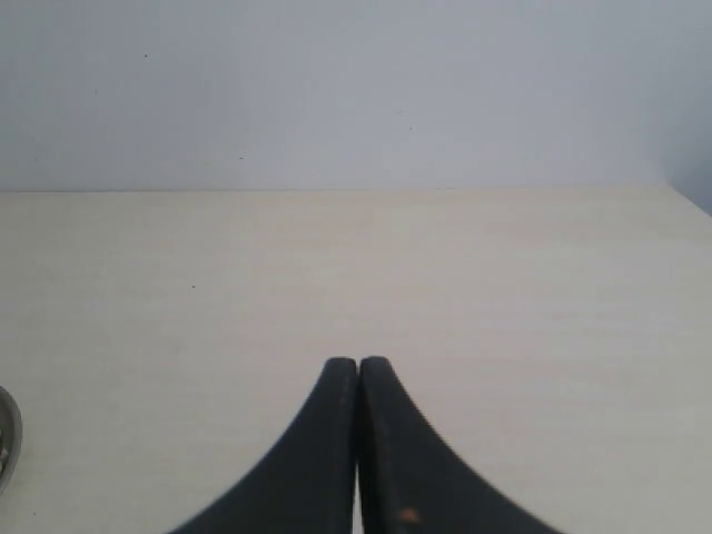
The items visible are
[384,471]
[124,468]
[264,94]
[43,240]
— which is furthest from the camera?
[264,94]

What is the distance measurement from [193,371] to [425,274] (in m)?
0.231

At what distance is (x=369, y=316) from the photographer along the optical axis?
0.467m

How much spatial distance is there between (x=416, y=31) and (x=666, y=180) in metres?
0.379

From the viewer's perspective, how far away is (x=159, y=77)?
62.3 centimetres

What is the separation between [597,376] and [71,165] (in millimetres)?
620

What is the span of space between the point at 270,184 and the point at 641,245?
1.410ft

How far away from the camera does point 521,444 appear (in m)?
0.353

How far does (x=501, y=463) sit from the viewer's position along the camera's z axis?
340 mm

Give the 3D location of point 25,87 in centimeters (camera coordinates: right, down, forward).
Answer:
(-37.1, -18.0, 62.6)

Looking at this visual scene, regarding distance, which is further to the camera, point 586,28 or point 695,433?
point 586,28

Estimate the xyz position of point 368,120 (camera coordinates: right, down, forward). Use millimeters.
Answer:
(18, -150, 654)

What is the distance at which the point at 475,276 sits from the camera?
0.523 meters

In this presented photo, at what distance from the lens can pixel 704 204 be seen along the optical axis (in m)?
0.728

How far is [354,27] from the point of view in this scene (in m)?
0.598

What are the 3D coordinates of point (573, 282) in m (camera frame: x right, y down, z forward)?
(0.206, 0.034, 0.517)

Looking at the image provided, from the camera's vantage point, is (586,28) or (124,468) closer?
(124,468)

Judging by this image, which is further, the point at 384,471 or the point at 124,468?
the point at 124,468

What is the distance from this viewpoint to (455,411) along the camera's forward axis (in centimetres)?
37.6

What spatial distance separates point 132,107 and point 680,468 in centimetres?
62.2

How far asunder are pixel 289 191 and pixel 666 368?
45.2 centimetres

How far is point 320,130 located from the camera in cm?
65.9

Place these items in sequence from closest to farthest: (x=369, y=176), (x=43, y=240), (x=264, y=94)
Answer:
(x=43, y=240) < (x=264, y=94) < (x=369, y=176)
